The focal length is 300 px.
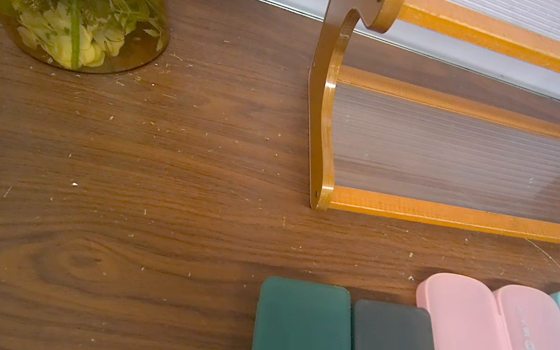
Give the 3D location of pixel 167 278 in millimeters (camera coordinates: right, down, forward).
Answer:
(-85, 76, 234)

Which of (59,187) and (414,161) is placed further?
(414,161)

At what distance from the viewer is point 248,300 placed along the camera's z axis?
236 millimetres

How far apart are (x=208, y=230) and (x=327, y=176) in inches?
4.40

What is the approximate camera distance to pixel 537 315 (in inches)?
9.94

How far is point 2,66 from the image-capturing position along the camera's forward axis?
0.32 m

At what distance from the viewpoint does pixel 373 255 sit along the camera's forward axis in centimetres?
27.8

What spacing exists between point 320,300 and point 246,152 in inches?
6.23

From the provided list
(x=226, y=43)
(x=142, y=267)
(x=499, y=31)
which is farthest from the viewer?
(x=226, y=43)

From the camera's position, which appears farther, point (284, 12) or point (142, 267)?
point (284, 12)

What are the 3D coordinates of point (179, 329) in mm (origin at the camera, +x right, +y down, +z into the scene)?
(-72, 106, 215)

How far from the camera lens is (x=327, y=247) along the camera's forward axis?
273mm

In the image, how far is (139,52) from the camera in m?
0.34

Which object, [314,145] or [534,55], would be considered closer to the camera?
[534,55]

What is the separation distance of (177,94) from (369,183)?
0.21 m

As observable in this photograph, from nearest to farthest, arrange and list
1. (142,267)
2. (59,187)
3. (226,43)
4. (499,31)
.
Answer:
(499,31) → (142,267) → (59,187) → (226,43)

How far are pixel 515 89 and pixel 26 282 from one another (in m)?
0.69

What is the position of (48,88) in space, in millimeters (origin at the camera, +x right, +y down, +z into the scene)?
(-207, -69, 315)

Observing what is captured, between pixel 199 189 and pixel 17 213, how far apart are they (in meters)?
0.13

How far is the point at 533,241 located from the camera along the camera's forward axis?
1.081 feet

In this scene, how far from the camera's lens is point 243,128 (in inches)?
13.16

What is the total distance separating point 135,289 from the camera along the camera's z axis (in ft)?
0.74

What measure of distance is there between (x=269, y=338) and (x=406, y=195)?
0.647ft
